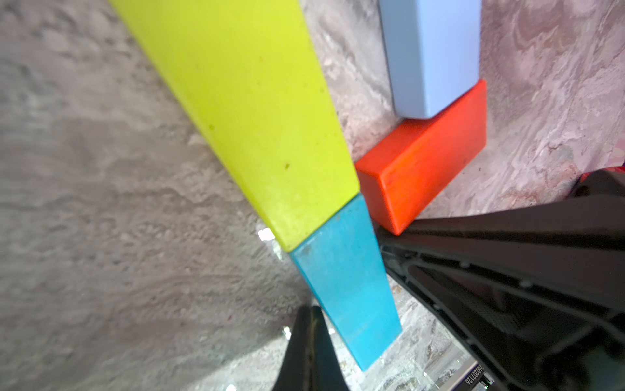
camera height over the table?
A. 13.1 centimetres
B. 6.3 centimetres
B.
